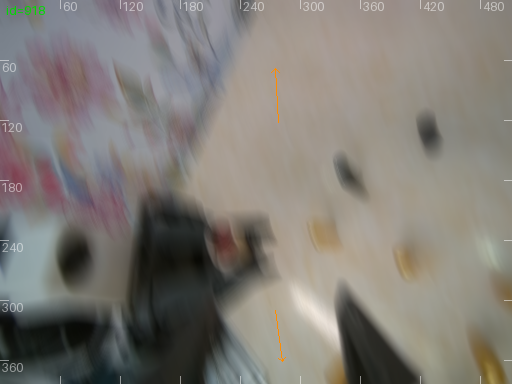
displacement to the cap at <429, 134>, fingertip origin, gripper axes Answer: 18.3 cm to the right, 2.2 cm up, 19.6 cm forward
